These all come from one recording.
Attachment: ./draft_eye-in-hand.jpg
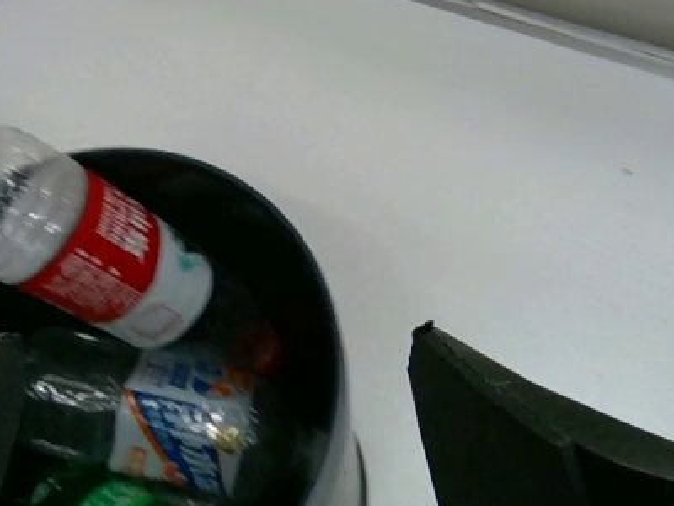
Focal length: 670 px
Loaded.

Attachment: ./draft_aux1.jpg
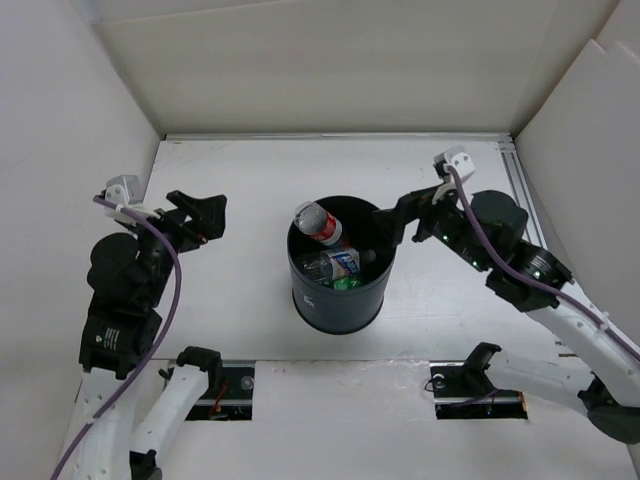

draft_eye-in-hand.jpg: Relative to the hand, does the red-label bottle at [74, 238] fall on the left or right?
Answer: Going by the photo, left.
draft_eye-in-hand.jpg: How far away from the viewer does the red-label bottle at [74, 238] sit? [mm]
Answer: About 277 mm.
